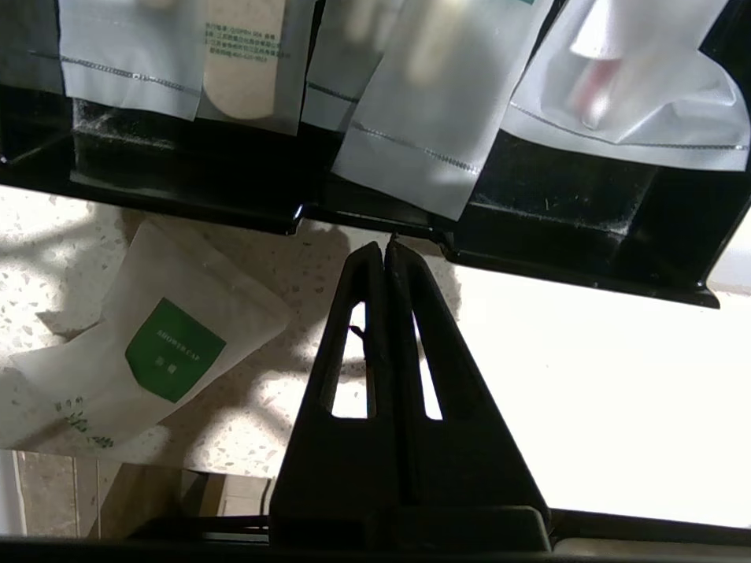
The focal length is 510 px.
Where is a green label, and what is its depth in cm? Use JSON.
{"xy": [174, 347], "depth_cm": 17.4}
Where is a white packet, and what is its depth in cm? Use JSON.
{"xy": [192, 313], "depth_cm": 17.7}
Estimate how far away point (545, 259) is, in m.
0.148
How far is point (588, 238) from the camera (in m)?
0.173
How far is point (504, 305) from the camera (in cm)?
20.8
